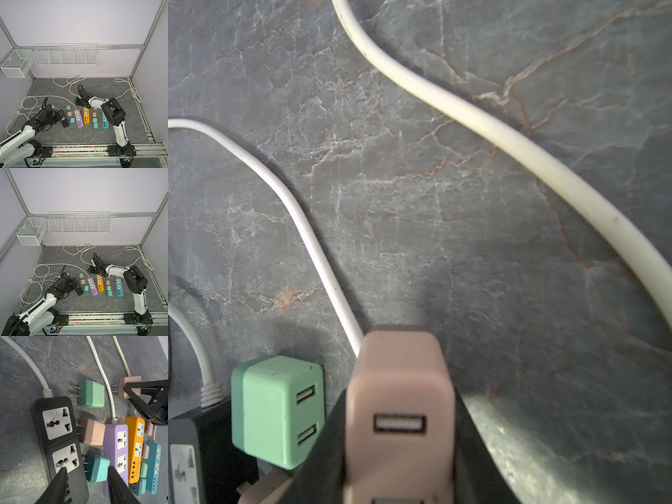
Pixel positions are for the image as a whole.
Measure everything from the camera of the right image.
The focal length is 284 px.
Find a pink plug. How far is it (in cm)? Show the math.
Position in the image: (399, 419)
Edge pixels: (346, 416), (454, 418)
Apparent size = sqrt((454 - 346)^2 + (418 - 416)^2) = 108 px
Physical size ≈ 2.5 cm
Depth = focal length * physical size / apparent size = 284 * 2.5 / 108 = 6.6 cm
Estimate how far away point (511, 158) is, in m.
0.105
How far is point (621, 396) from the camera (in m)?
0.087
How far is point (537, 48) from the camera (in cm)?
10.2
